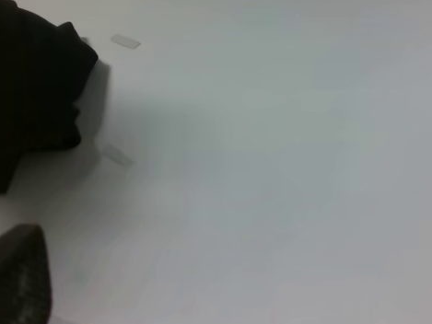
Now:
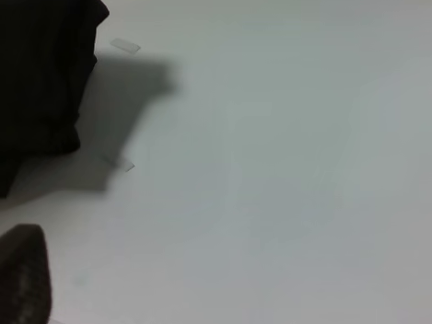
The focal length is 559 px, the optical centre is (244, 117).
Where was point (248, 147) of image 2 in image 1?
[248, 144]
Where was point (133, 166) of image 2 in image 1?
[133, 163]
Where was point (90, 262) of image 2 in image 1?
[91, 258]
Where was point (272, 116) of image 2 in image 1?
[272, 113]
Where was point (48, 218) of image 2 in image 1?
[49, 214]
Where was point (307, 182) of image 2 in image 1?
[306, 179]
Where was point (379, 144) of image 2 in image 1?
[378, 141]
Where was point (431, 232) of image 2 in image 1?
[430, 229]
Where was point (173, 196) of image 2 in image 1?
[173, 192]
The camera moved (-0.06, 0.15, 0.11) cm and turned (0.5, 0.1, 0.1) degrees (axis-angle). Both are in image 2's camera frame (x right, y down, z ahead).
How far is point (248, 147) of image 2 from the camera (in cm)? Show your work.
Match in image 1: (248, 144)
Lens distortion: small
Corrected for the turn = (248, 144) rotated by (-0.5, -0.1, -0.1) degrees = (247, 149)
Parallax in y = 149 - 147 = 2 px, too small to triangulate
Depth ≈ 47.8 cm
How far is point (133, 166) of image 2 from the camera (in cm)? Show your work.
Match in image 1: (133, 163)
Lens distortion: small
Corrected for the turn = (133, 163) rotated by (-0.5, -0.1, -0.1) degrees = (132, 168)
Parallax in y = 168 - 166 = 2 px, too small to triangulate
Depth ≈ 46.6 cm
